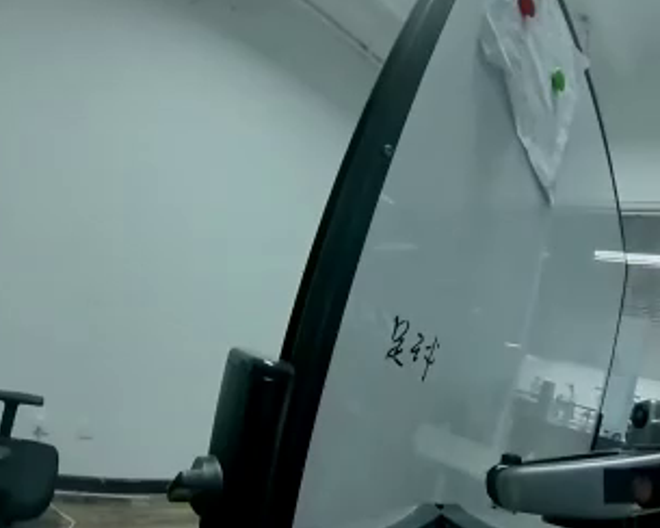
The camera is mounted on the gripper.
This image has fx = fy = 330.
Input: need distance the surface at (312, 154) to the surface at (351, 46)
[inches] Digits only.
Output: 40.7
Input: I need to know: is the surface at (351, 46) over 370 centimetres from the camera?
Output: No
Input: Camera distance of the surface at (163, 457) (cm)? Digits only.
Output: 182.2
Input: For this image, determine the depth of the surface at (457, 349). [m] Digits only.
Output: 0.214
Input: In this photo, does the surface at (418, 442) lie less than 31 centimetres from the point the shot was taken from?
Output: Yes
